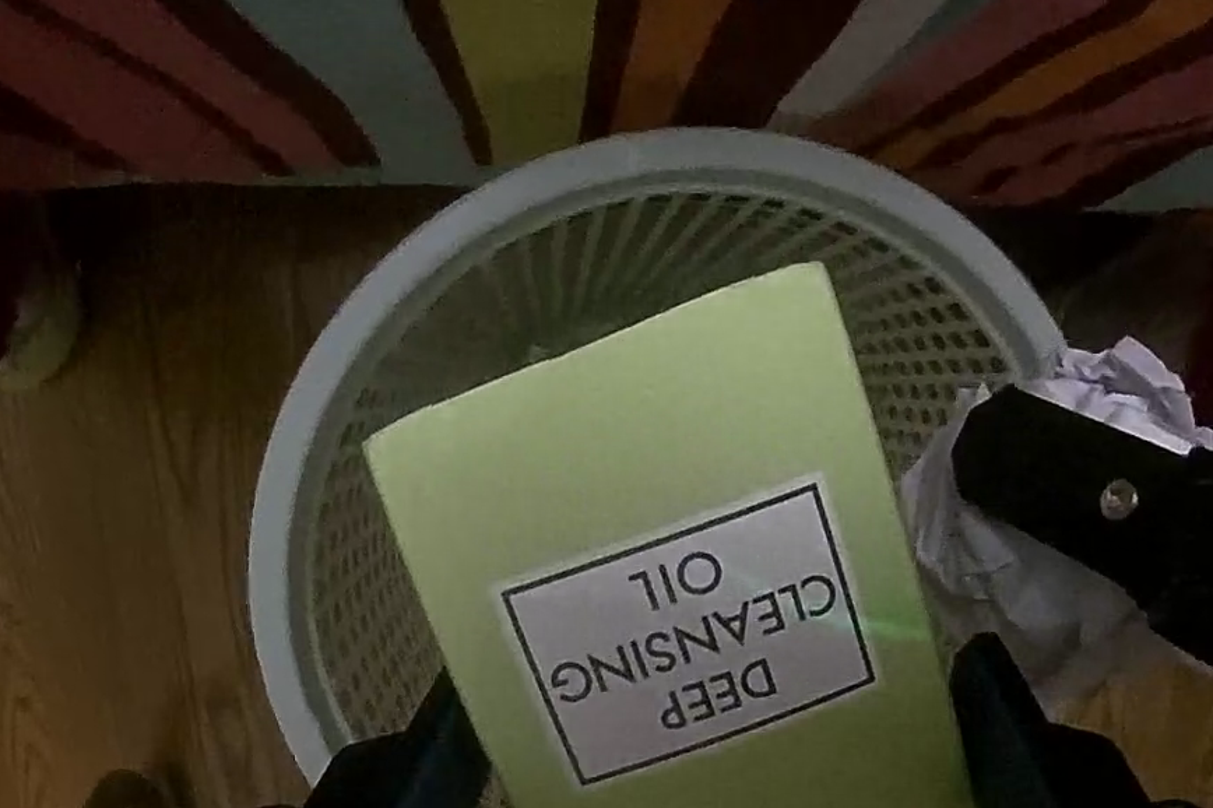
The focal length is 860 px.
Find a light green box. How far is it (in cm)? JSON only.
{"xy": [657, 552], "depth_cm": 8.8}
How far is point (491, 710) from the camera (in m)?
0.087
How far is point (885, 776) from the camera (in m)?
0.095
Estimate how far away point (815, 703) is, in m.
0.093
